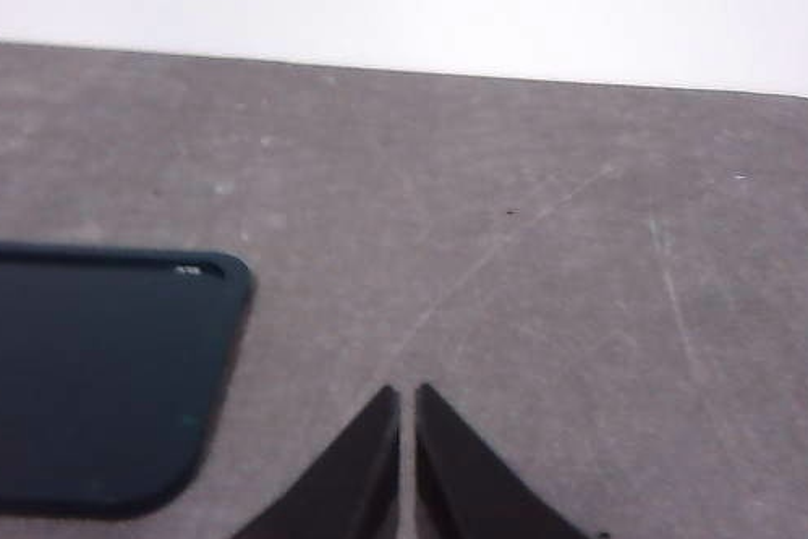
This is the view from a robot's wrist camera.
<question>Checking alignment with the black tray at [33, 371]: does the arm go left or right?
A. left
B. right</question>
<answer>A</answer>
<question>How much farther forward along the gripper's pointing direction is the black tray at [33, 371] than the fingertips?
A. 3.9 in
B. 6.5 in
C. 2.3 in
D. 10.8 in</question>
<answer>B</answer>
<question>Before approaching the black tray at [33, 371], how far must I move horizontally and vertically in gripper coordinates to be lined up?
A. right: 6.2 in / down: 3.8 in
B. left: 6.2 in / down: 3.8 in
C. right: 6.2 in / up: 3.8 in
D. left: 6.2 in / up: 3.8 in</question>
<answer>B</answer>
